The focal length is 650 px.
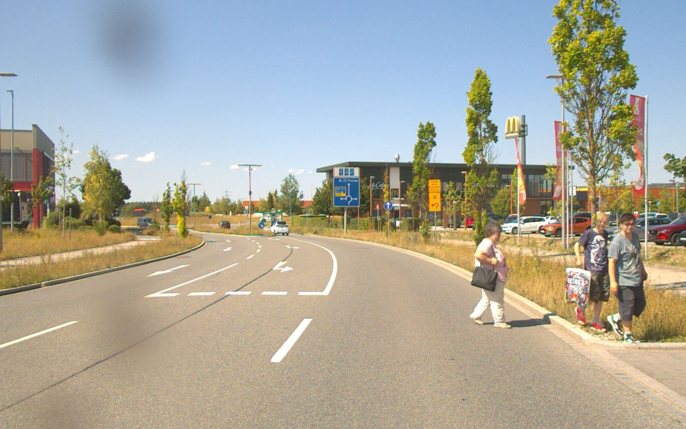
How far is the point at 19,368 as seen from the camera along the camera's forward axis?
686 cm

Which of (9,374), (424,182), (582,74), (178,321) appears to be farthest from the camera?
(424,182)

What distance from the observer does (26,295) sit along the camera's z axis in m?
14.9

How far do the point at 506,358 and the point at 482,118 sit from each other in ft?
56.1

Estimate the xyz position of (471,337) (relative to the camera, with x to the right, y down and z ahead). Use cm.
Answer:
(171, 155, 857)

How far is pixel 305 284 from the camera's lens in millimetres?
15186

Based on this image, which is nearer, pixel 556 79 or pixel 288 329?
pixel 288 329

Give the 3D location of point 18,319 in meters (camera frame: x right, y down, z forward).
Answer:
(-5.34, 1.65, 10.86)

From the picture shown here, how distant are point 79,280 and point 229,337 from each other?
468 inches

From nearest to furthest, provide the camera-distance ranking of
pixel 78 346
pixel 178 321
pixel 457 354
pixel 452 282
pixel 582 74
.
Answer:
pixel 457 354
pixel 78 346
pixel 178 321
pixel 582 74
pixel 452 282

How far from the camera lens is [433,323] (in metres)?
9.63

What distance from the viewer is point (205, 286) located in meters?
15.2

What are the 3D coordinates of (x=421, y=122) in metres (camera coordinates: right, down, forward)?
(4.15, -4.64, 34.19)

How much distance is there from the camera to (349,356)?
24.1 feet

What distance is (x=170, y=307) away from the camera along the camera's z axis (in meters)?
11.4

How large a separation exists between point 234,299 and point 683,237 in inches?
1175

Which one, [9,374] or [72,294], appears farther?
[72,294]

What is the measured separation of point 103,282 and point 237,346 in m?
11.0

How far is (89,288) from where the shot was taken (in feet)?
51.8

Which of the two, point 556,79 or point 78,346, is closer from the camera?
point 78,346

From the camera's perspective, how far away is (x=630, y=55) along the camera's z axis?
39.2 feet

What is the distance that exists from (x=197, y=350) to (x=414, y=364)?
8.39ft

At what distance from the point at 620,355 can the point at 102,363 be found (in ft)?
18.7
